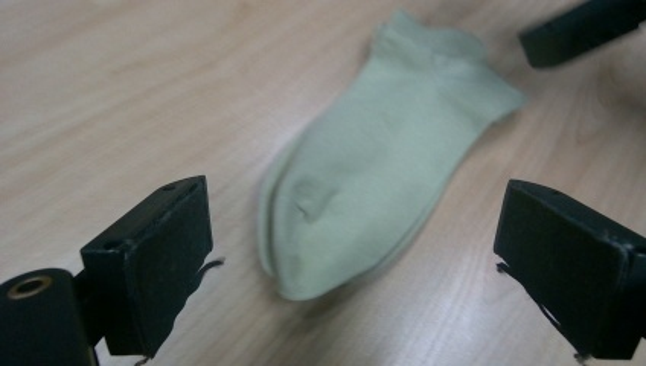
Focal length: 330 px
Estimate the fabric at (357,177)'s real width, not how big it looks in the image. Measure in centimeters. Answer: roughly 7.8cm
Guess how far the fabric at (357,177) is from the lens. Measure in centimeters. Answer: Roughly 17.3cm from the viewpoint.
